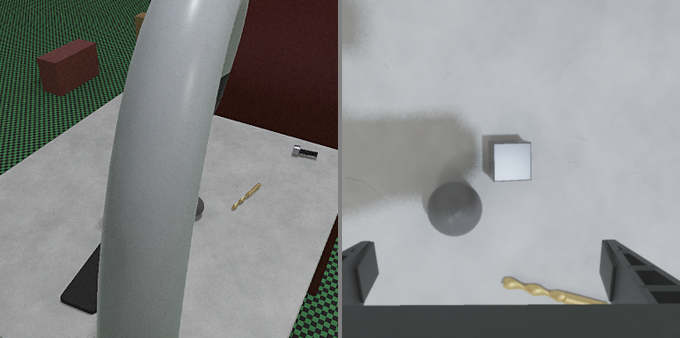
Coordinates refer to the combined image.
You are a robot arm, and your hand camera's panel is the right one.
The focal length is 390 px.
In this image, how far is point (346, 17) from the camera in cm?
29.3

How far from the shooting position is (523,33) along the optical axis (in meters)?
0.318

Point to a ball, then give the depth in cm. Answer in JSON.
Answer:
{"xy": [454, 209], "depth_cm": 28.4}

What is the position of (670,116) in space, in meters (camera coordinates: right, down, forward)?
(0.143, -0.047, 0.351)

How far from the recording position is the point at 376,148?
1.015 feet

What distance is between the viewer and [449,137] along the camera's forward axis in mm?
318

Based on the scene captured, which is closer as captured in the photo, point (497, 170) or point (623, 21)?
point (497, 170)

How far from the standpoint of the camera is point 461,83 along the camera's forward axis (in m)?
0.315

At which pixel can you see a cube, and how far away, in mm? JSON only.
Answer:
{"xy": [509, 160], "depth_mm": 300}

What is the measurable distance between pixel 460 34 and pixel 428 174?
0.114 metres

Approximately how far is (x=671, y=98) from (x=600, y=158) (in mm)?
85

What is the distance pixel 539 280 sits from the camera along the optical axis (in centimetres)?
34.9

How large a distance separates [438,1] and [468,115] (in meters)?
0.090

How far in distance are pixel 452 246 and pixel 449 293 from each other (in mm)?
41

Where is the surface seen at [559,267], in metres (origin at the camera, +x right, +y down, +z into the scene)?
(0.043, 0.088, 0.351)

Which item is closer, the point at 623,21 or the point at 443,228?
the point at 443,228

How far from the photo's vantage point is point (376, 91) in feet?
0.996

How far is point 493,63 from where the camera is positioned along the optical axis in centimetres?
31.7
